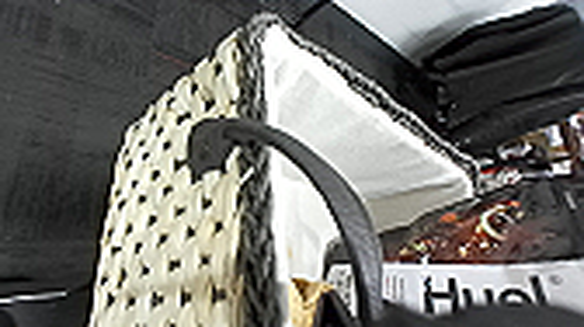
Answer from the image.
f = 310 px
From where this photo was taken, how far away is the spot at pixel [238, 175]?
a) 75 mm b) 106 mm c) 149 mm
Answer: c
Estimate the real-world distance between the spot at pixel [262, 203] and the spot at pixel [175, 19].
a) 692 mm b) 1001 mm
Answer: b
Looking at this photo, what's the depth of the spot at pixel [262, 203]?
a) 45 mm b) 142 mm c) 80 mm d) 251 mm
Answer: b
